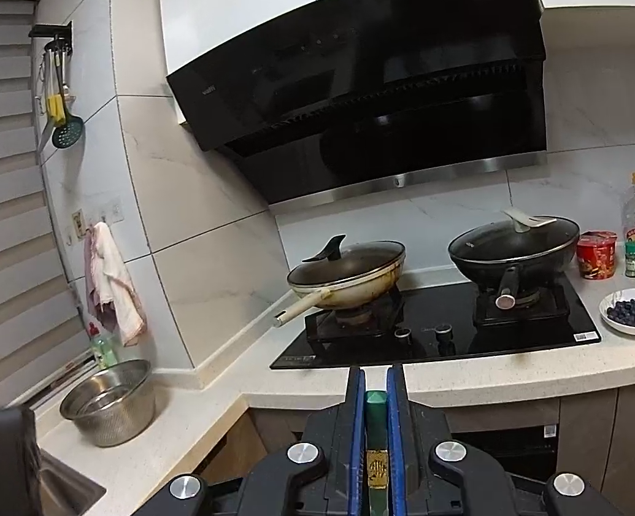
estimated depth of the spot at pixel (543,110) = 78.1 cm
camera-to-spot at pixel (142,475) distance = 58.6 cm
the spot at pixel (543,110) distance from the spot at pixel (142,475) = 121.3 cm
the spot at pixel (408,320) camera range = 94.2 cm
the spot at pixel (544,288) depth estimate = 80.4 cm
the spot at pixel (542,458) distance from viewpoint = 59.6 cm
